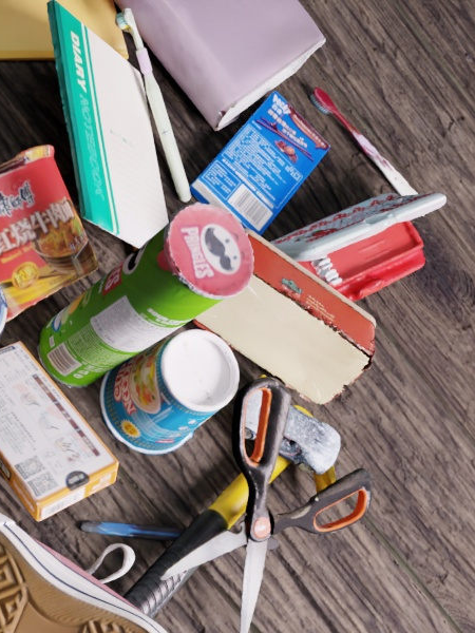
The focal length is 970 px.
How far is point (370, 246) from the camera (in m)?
0.923
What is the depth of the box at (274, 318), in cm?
90.1
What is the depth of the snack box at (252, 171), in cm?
99.0
